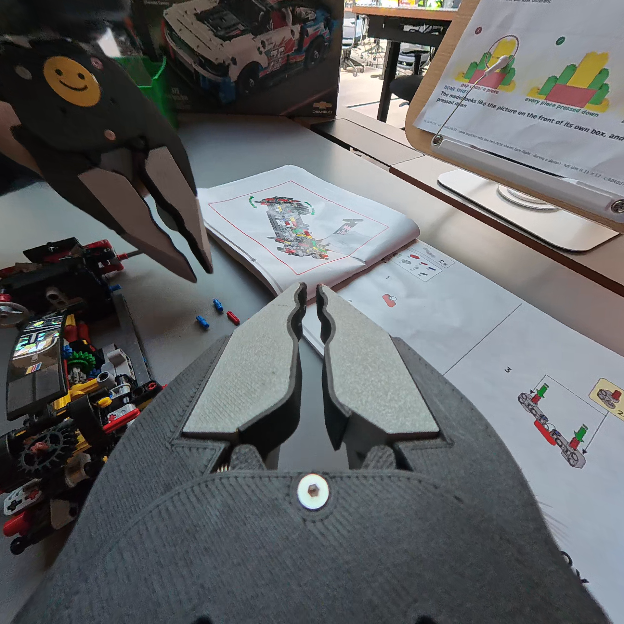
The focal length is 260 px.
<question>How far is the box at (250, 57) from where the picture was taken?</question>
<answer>Maybe 54.3 centimeters.</answer>
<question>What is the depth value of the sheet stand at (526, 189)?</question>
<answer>Estimated at 26.9 centimeters.</answer>
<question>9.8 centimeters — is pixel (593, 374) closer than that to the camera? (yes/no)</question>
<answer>No.</answer>
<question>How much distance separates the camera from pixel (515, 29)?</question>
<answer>I'd estimate 27.3 centimeters.</answer>
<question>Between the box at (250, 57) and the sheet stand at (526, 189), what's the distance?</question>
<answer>~59.8 centimeters</answer>
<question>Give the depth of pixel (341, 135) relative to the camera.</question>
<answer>Roughly 54.7 centimeters.</answer>
